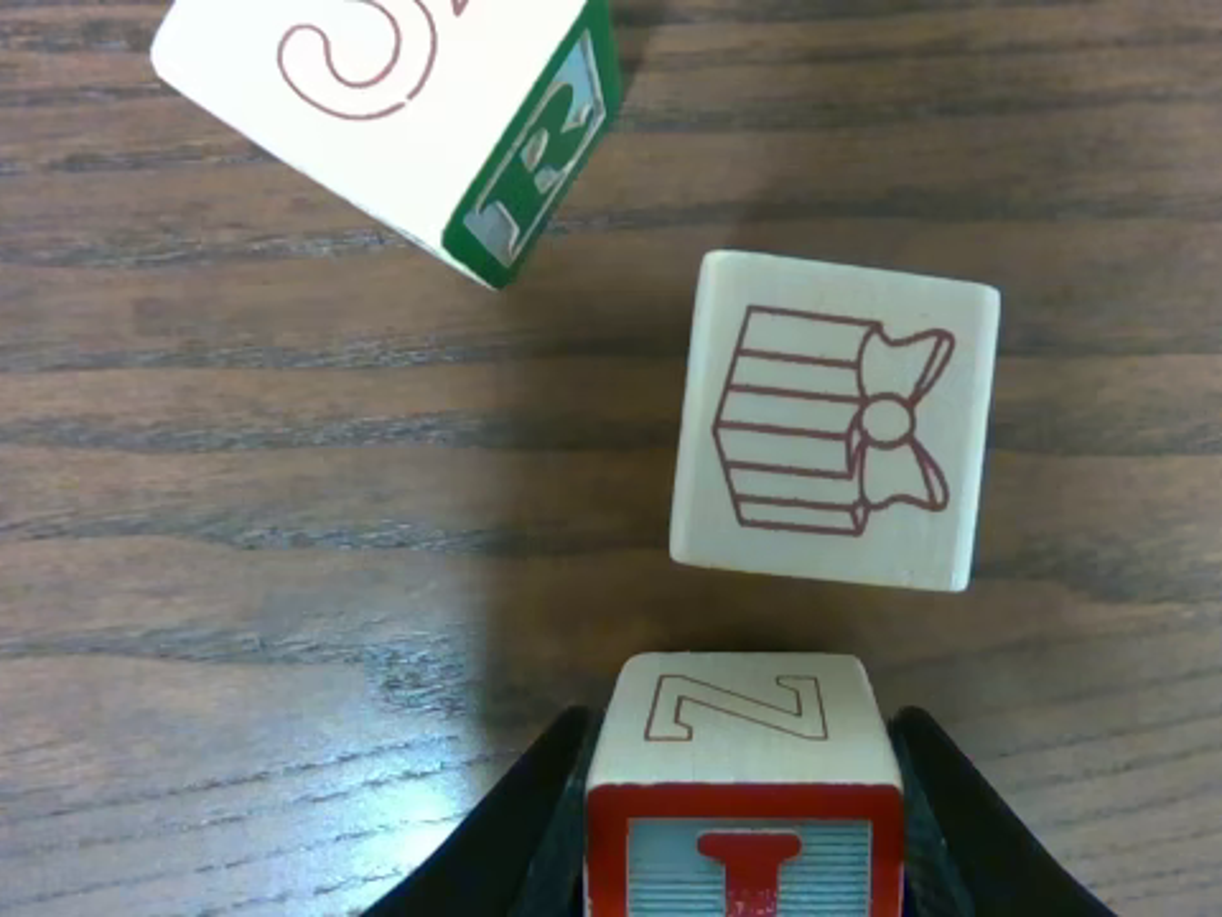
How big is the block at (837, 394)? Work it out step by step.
Actual size ~ 2.9 cm
Opposite edges: (817, 577), (852, 268)
Size in the image = sqrt((852 - 817)**2 + (577 - 268)**2) = 311 px
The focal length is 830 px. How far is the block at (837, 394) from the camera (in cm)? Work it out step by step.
Depth = focal length * actual size / size in the image = 830 * 2.9 / 311 = 7.7 cm
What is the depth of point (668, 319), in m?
0.106
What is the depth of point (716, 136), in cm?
10.6
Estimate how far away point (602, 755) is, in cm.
7.9
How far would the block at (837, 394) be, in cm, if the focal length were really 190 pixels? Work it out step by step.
Depth = focal length * actual size / size in the image = 190 * 2.9 / 311 = 1.8 cm
